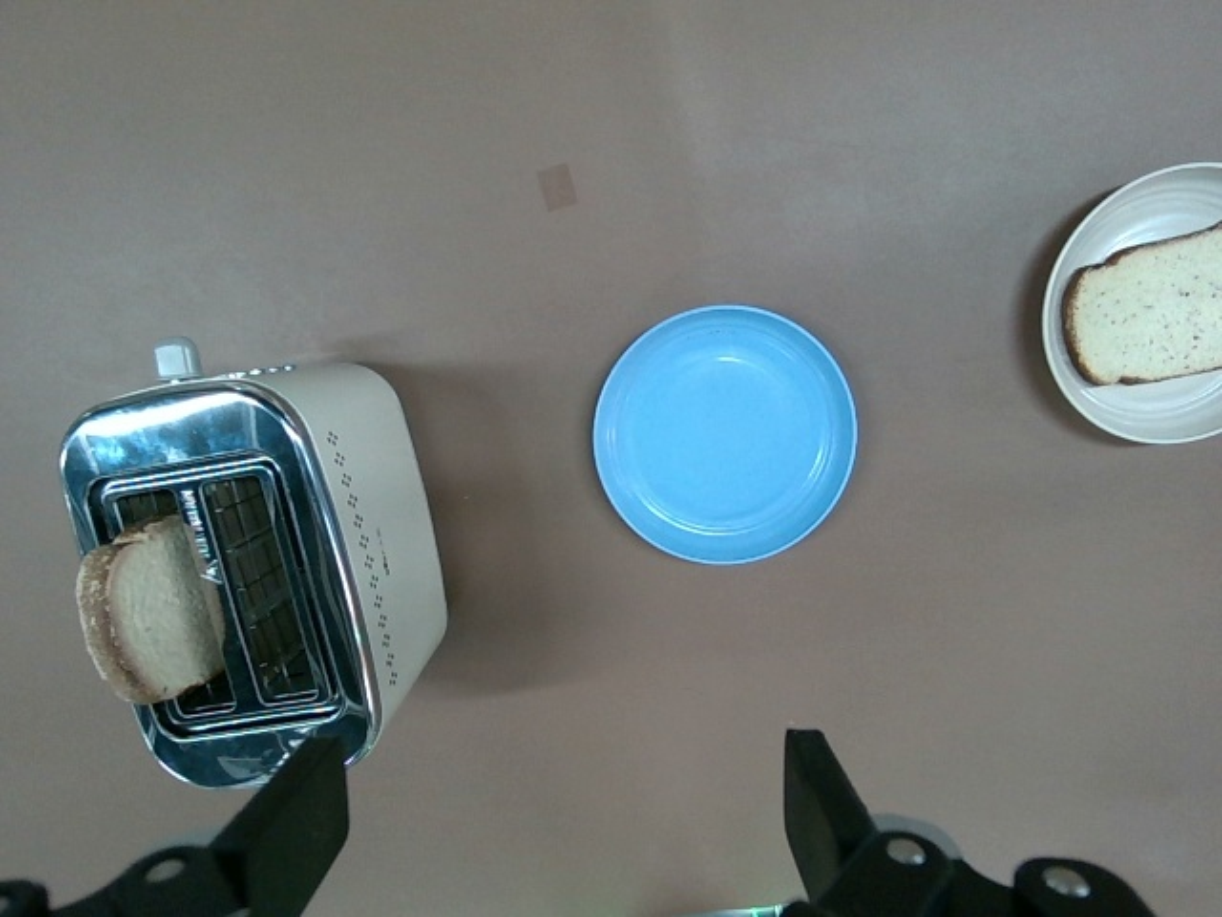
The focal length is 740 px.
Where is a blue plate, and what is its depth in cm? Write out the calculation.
Location: (722, 419)
Edges: (594, 434), (856, 434)
Size in pixels = 856 - 594 = 262 px
True size ≈ 19.9 cm
Distance from the camera = focal length * true size / size in pixels = 740 * 19.9 / 262 = 56.2 cm
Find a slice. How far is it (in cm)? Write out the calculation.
Location: (1142, 310)
Edges: (1136, 247), (1162, 379)
Size in pixels = sqrt((1162 - 1136)^2 + (379 - 247)^2) = 135 px
True size ≈ 9.9 cm
Distance from the camera = focal length * true size / size in pixels = 740 * 9.9 / 135 = 54.3 cm
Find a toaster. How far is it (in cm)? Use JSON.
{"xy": [287, 467], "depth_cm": 41.3}
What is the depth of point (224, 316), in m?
0.578
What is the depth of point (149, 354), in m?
0.586
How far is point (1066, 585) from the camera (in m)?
0.600
